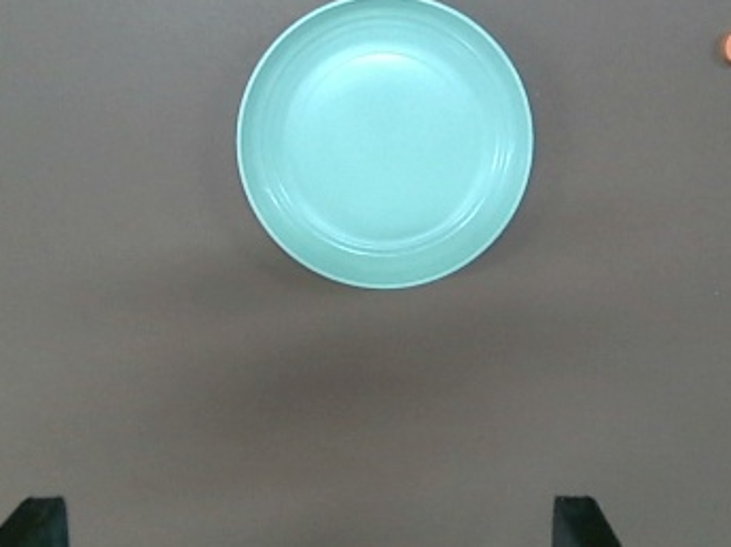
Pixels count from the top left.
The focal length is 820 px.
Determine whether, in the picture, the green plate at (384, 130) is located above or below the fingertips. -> In the picture, the green plate at (384, 130) is above the fingertips.
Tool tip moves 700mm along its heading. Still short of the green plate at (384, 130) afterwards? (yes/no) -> no
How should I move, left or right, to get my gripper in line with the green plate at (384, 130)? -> I'd say right.
